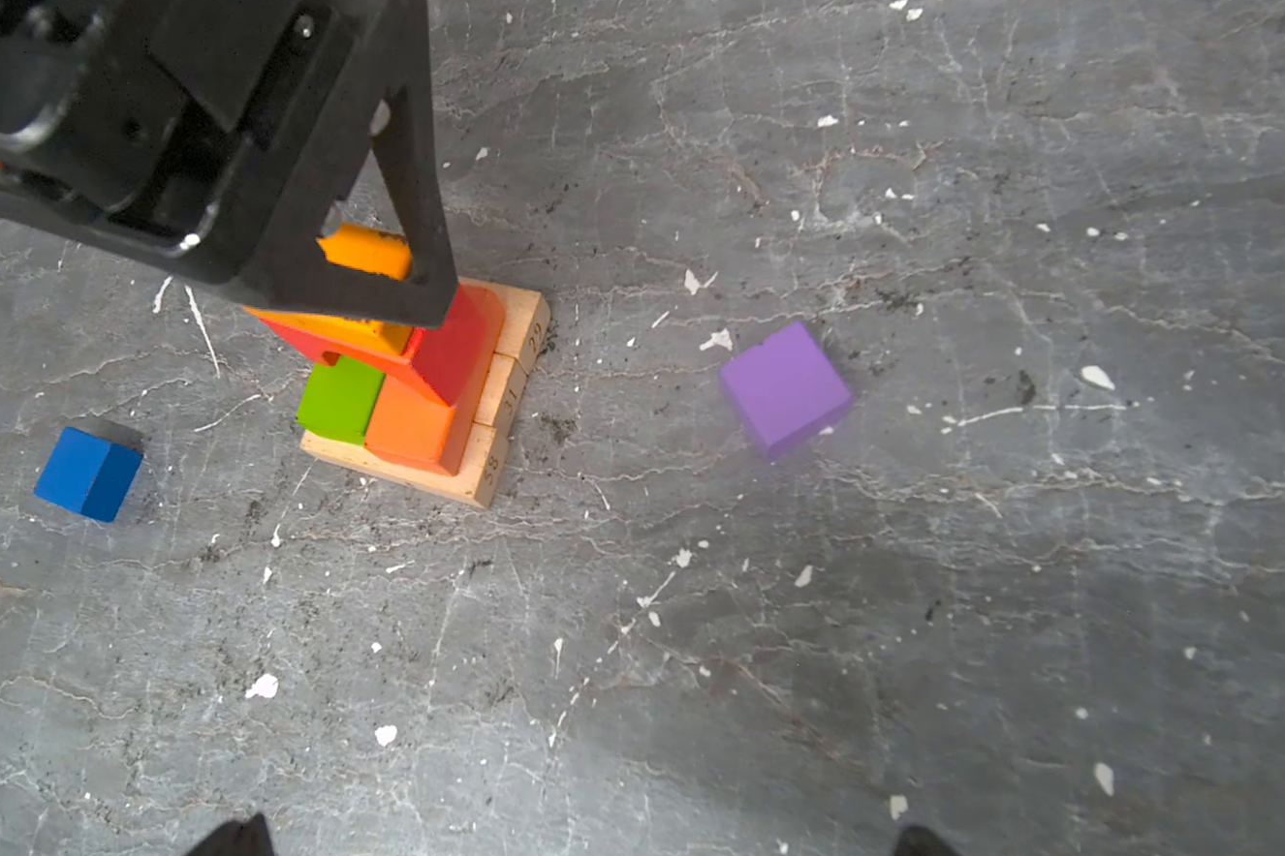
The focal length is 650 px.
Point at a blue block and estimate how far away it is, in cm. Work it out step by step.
Pixel: (88, 474)
Edges: (49, 458), (127, 491)
Apparent size = sqrt((127 - 49)**2 + (491 - 458)**2) = 85 px
True size ~ 3.3 cm
Depth = focal length * true size / apparent size = 650 * 3.3 / 85 = 25.2 cm
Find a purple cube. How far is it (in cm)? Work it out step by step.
Pixel: (786, 390)
Edges: (759, 345), (814, 434)
Apparent size = sqrt((814 - 759)**2 + (434 - 345)**2) = 105 px
True size ~ 3.1 cm
Depth = focal length * true size / apparent size = 650 * 3.1 / 105 = 19.2 cm
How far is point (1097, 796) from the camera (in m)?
0.165
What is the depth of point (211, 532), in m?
0.258
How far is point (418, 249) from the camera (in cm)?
16.4
